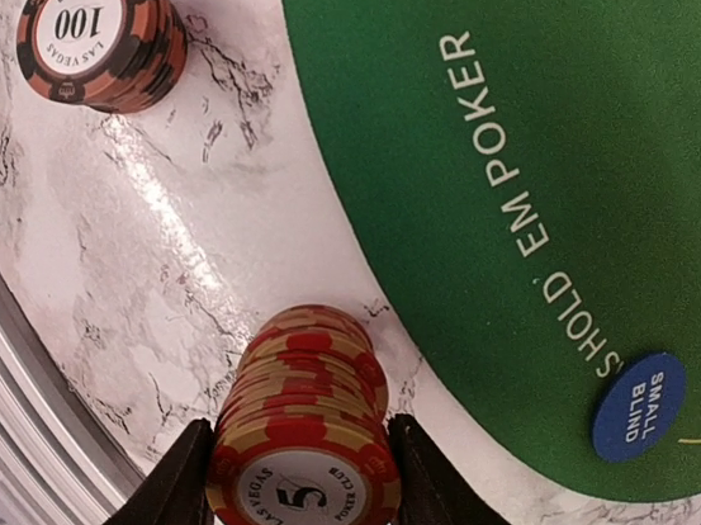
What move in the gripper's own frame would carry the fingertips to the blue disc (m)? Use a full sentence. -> In the tool frame, the blue disc is offset from the fingertips by 0.131 m to the right, 0.032 m down and 0.015 m forward.
